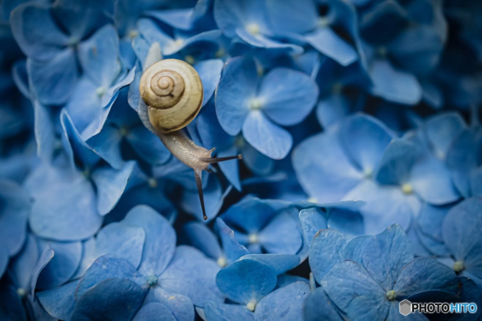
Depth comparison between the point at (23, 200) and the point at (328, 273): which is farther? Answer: the point at (23, 200)
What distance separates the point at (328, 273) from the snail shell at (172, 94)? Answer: 53 mm
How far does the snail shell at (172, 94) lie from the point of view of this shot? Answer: 151 mm
